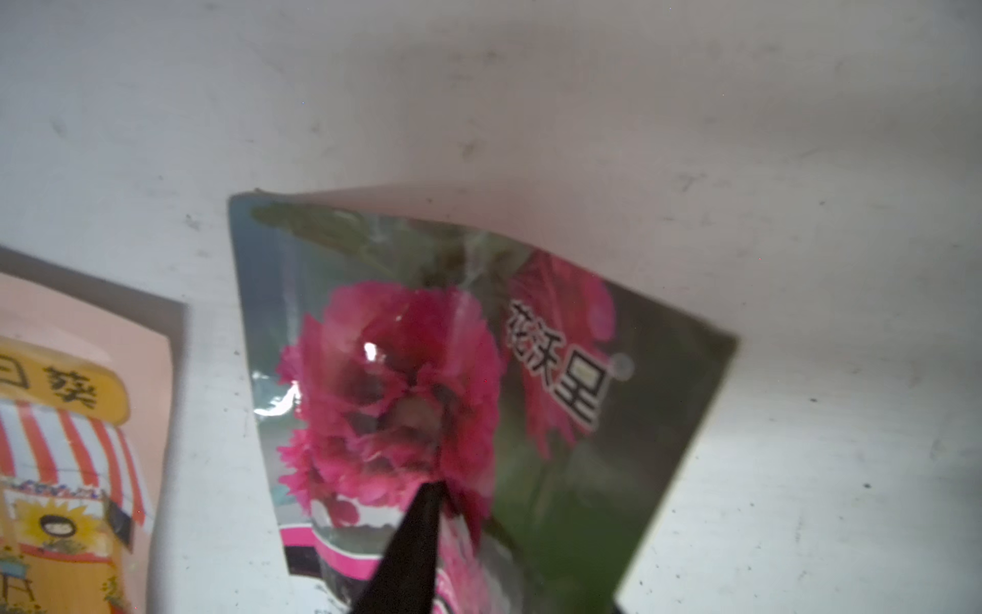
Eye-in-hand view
<question>The flower packet at pixel <83, 365>: offset from the fingertips, in the hand frame?</question>
<answer>You'd move 11.4 centimeters to the left, 2.9 centimeters up and 1.7 centimeters forward.</answer>
